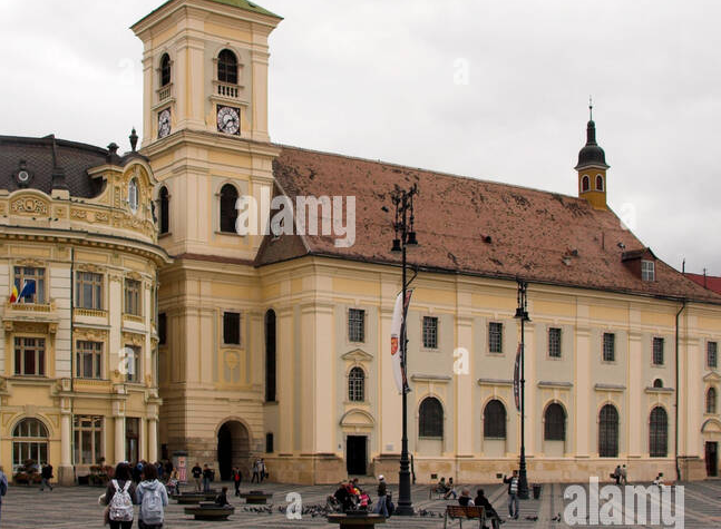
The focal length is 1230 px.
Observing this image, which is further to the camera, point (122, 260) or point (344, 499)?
point (122, 260)

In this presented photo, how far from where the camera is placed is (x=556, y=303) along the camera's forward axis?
2919 inches

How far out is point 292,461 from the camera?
63.6m

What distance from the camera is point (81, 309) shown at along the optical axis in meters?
54.1

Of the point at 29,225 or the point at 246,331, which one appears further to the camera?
the point at 246,331

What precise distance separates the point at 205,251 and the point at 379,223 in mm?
10064

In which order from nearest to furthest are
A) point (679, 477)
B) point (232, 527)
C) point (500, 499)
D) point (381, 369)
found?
point (232, 527) → point (500, 499) → point (381, 369) → point (679, 477)

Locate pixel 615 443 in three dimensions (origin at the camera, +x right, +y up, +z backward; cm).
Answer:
(1559, -1099, -7621)

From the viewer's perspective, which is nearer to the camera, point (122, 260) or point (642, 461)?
point (122, 260)

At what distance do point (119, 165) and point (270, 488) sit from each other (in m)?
16.7

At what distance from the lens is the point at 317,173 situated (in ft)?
232

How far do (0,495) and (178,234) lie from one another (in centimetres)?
4023

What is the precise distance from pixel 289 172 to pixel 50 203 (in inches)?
743

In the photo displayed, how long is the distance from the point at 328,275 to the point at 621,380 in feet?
76.1

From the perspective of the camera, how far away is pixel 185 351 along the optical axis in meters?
63.8

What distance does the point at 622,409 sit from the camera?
76934mm

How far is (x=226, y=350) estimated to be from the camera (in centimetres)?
6545

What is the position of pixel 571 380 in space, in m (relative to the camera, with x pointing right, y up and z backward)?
(12.56, -6.93, -74.25)

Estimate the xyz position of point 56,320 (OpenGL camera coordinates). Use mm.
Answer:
(-13263, -2430, -53018)

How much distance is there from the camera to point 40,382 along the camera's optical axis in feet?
173

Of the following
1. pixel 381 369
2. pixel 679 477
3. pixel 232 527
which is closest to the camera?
pixel 232 527

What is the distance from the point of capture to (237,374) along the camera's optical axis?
6591cm

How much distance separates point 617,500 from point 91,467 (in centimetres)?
2298
